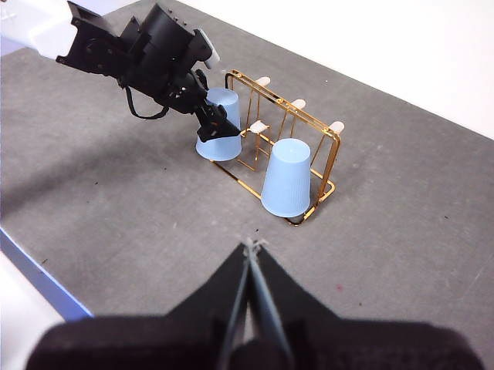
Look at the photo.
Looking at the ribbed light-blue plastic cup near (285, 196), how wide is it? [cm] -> 6.8
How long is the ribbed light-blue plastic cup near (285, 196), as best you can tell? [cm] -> 12.5
